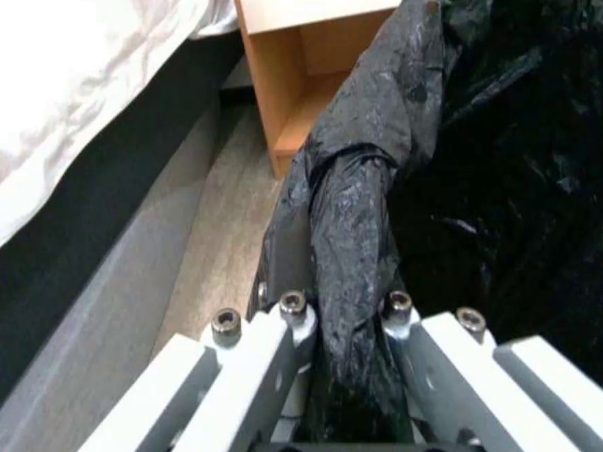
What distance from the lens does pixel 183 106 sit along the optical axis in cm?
63.4

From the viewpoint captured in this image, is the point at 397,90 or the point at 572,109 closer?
the point at 397,90

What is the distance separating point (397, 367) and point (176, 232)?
66.6 cm

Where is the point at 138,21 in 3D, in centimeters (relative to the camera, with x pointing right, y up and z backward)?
(-21.8, 20.4, -43.3)

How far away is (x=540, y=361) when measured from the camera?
0.243 feet

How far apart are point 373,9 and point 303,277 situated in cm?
54.8

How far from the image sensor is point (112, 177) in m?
0.481

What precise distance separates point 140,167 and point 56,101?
0.598 ft

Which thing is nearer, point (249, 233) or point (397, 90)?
point (397, 90)

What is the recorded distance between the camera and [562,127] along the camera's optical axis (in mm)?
174

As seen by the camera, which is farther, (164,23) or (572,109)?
(164,23)

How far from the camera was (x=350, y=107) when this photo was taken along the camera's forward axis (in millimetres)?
126

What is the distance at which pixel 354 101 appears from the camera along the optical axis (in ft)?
0.417

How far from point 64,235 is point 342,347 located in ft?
1.475

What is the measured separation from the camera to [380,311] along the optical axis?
97 millimetres

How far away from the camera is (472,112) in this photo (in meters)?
0.170

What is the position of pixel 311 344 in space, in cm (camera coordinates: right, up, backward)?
(0.3, -2.6, -9.7)
